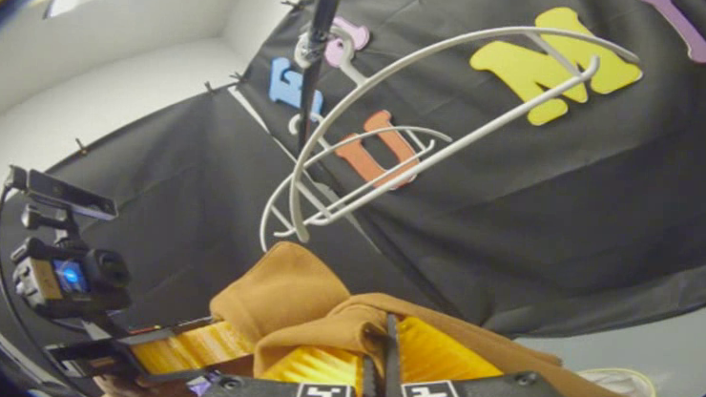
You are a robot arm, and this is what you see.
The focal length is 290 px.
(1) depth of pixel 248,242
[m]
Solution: Roughly 1.111m.
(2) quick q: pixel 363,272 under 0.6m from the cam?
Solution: No.
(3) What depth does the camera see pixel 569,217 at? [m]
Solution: Roughly 0.719m.
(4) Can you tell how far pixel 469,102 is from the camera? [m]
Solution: Roughly 0.749m.
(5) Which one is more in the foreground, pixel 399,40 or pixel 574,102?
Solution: Pixel 574,102.
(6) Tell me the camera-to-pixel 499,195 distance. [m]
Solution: Roughly 0.840m.
